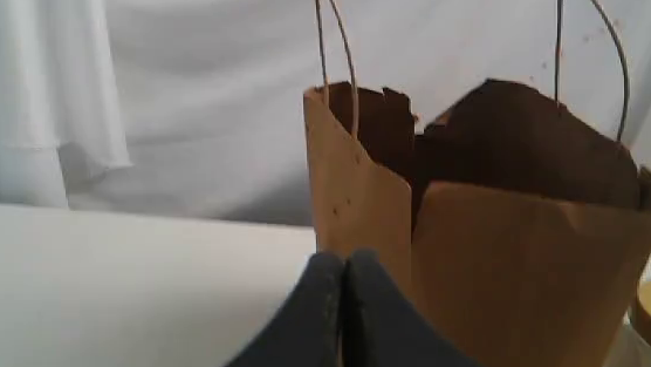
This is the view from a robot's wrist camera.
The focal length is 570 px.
[request] Is the arm lined up on the paper bag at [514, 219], give or take 2 inches? Return JSON.
[reply] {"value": false}
[request] Determine the axial distance between the fingertips and the paper bag. Give it in inches. Return JSON.
[reply] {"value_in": 7.7}
